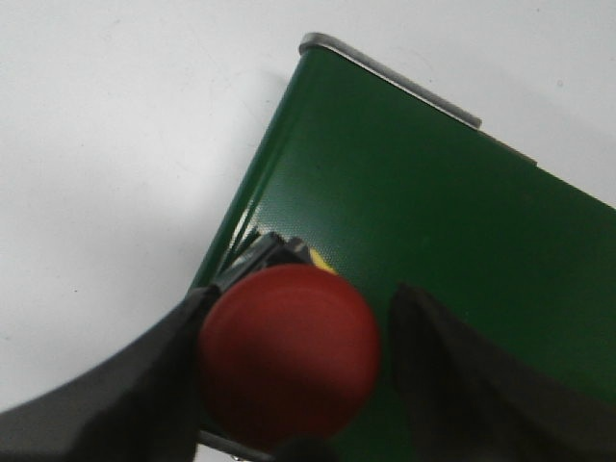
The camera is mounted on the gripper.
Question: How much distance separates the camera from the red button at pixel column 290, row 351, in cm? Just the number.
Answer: 10.0

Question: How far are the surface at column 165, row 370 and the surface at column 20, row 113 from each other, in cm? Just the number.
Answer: 19.5

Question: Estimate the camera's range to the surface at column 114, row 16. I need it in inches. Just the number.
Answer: 9.3

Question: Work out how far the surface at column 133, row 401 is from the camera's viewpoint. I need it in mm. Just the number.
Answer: 73

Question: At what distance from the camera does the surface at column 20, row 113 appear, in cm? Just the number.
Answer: 22.7

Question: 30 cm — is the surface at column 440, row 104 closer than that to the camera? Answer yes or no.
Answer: Yes

